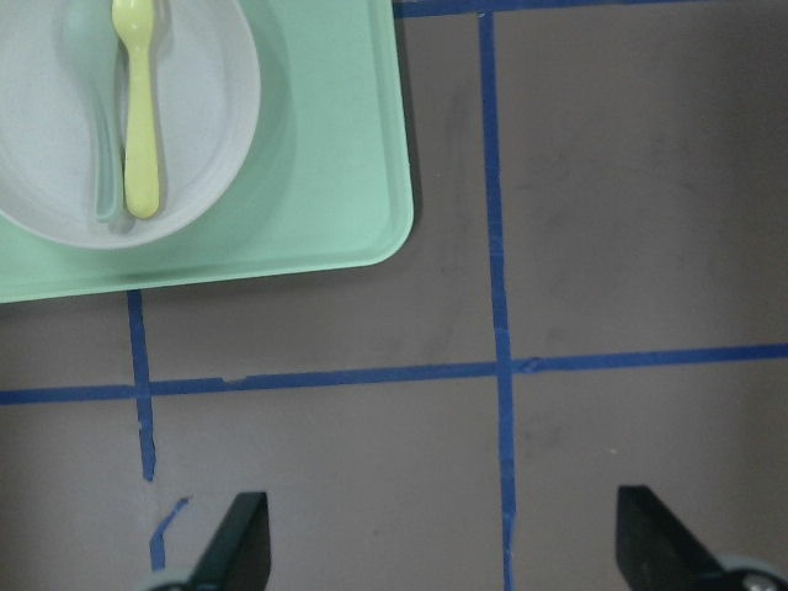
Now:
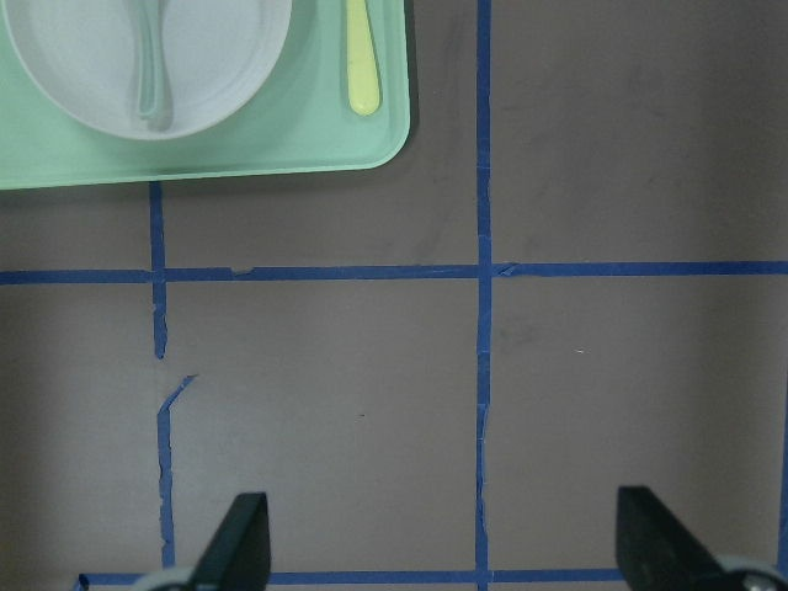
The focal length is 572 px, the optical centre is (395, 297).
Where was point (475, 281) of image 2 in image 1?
[494, 379]
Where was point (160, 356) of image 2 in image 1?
[149, 478]
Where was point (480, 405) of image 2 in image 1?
[506, 515]
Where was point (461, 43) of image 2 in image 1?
[465, 120]
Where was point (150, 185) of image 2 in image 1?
[128, 293]
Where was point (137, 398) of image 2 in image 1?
[125, 525]
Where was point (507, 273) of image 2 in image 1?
[529, 369]
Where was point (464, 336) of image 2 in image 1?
[484, 440]
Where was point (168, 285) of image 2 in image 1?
[153, 399]
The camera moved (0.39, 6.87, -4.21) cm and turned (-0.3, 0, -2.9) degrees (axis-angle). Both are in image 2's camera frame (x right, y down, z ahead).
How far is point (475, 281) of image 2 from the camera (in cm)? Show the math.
Same point in image 1: (494, 379)
Lens distortion: small
Corrected for the turn = (494, 379) rotated by (0.3, 0, 2.9) degrees = (490, 381)
Parallax in y = 381 - 281 = 100 px
Pixels from centre = 381 - 297 = 84 px
Depth = (focal length * move down - pixels from centre * move ahead) / parallax = (572 * 6.87 - 84 * (-4.21)) / 100 = (3929.64 - (-353.64)) / 100 = 4283.28 / 100 = 42.8 cm
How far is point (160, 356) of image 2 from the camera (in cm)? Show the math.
Same point in image 1: (149, 478)
Lens distortion: small
Corrected for the turn = (149, 478) rotated by (0.3, 0, 2.9) degrees = (141, 462)
Parallax in y = 462 - 356 = 106 px
Pixels from centre = 462 - 297 = 165 px
Depth = (focal length * move down - pixels from centre * move ahead) / parallax = (572 * 6.87 - 165 * (-4.21)) / 106 = (3929.64 - (-694.65)) / 106 = 4624.29 / 106 = 43.6 cm
